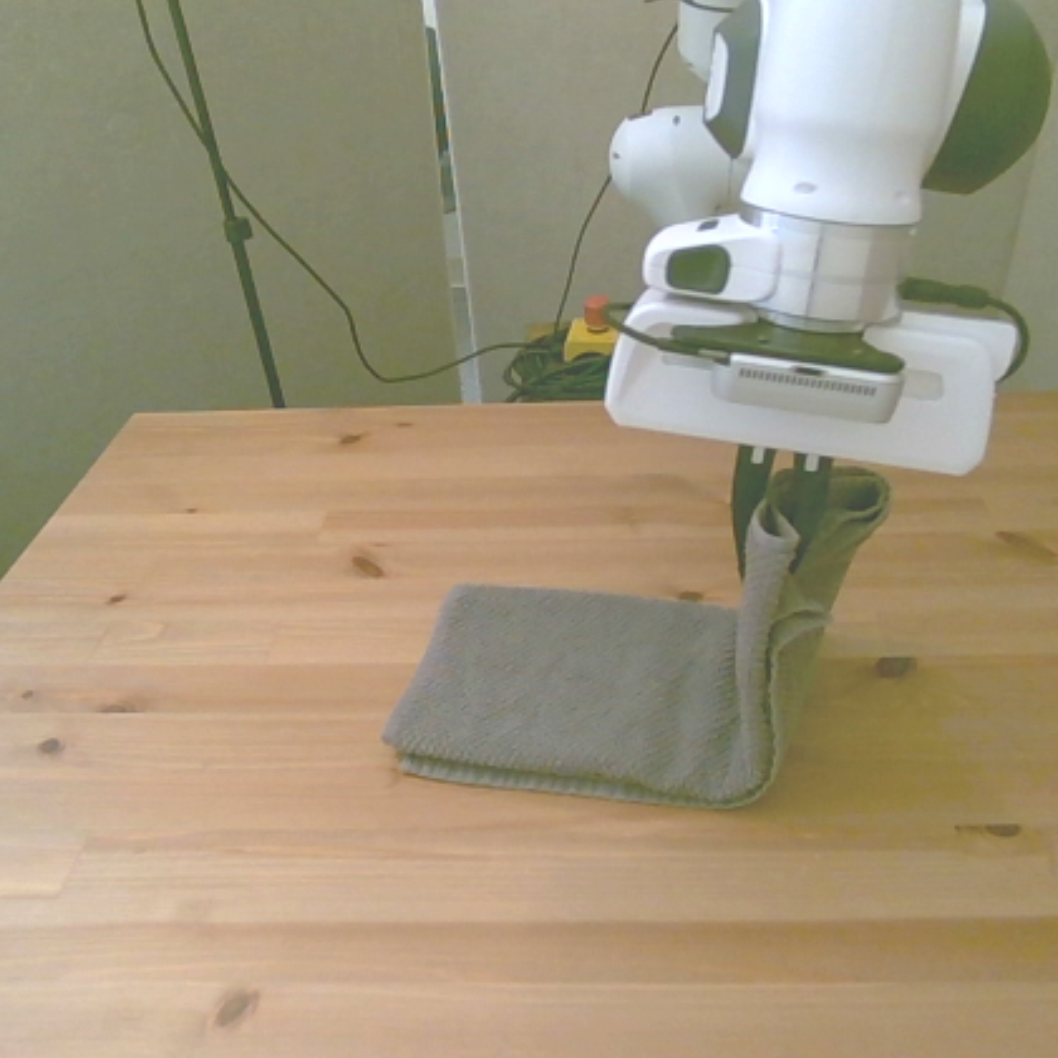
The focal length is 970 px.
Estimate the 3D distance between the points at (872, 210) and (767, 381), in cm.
10.3
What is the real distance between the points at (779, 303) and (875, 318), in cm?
4.8
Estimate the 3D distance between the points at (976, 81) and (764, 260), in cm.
15.7
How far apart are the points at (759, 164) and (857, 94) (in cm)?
6.0
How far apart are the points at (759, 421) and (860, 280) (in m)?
0.09
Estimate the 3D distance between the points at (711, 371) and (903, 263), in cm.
10.7
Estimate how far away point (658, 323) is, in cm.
50.4
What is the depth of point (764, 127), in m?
0.46
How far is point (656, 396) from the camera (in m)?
0.52
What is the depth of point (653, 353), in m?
0.51
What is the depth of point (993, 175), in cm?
52.9
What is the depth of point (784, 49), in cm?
43.7
